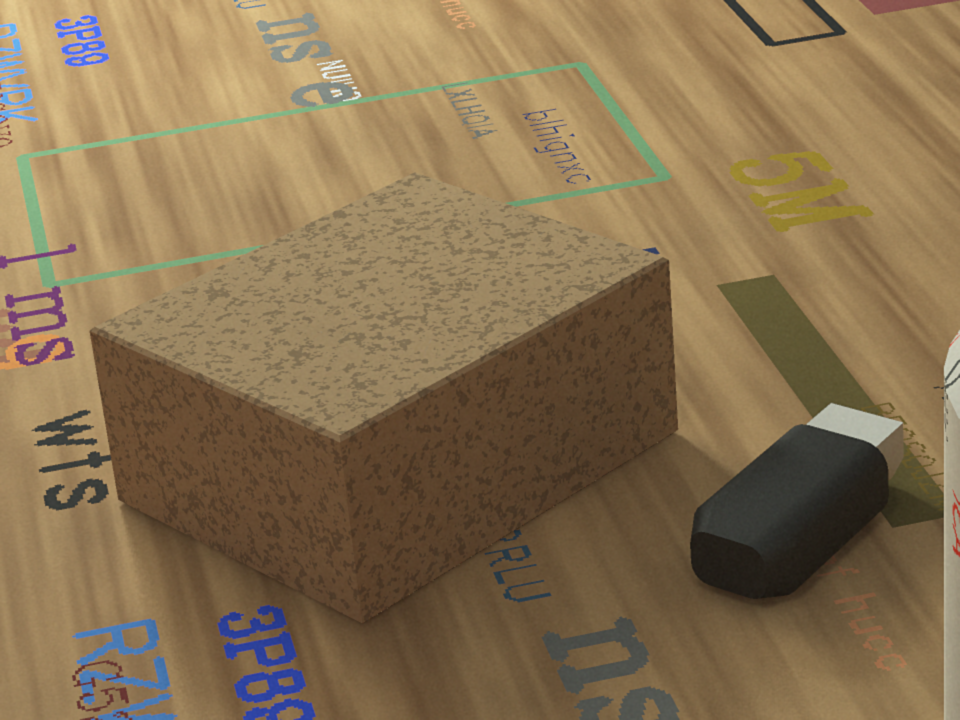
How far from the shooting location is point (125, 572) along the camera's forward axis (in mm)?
507

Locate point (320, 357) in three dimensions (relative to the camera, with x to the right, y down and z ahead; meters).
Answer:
(-0.029, 0.000, 0.493)

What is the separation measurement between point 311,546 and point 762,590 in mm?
81

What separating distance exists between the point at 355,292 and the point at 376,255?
0.052ft

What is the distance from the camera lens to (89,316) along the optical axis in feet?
1.98

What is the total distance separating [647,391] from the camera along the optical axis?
52.5cm

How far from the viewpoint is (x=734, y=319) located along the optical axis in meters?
0.58

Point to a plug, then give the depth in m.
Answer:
(796, 503), 0.480 m

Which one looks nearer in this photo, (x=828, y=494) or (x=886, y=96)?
(x=828, y=494)

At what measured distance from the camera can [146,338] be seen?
0.51 m

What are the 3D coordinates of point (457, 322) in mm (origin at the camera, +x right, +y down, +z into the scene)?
(-4, -7, 501)

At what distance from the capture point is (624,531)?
0.51m

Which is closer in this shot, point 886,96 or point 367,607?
point 367,607

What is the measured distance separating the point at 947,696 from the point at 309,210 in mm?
324

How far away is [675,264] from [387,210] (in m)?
0.08

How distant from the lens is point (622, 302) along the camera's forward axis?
1.678 ft

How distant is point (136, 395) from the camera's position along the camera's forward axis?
20.03 inches

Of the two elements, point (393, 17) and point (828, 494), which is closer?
point (828, 494)
